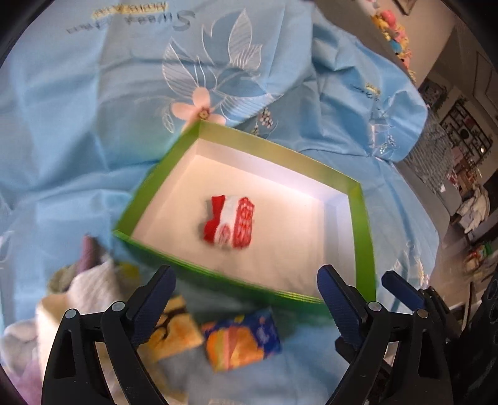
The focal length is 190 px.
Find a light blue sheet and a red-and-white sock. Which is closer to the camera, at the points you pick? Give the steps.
Light blue sheet: at (97, 130), depth ≈ 16.5 cm
Red-and-white sock: at (229, 228), depth ≈ 20.3 cm
Depths: 16.5 < 20.3
Closer to the camera: light blue sheet
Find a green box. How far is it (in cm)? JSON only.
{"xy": [286, 160], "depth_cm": 27.4}
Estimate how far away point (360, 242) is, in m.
0.223
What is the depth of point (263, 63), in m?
0.221
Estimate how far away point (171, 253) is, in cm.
20.2
